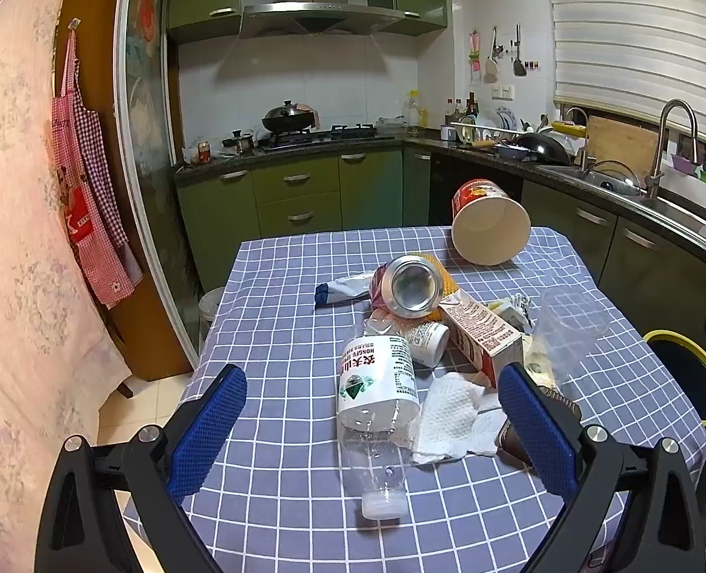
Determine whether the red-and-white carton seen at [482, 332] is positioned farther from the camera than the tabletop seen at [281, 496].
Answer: yes
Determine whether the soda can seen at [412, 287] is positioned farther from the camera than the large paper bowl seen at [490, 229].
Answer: no
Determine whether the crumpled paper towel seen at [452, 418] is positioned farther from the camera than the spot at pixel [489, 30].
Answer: no
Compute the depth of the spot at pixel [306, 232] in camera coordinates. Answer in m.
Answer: 1.697 meters
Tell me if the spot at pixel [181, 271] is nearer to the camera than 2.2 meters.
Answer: yes
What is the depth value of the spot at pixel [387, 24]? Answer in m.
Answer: 1.447 meters
